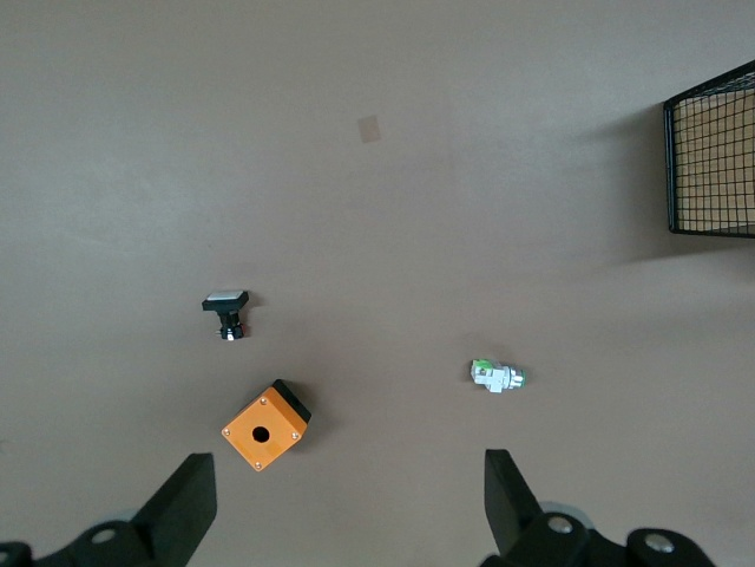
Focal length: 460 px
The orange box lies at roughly 22.1 in from the camera.
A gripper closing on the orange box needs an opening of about 3.7 in.
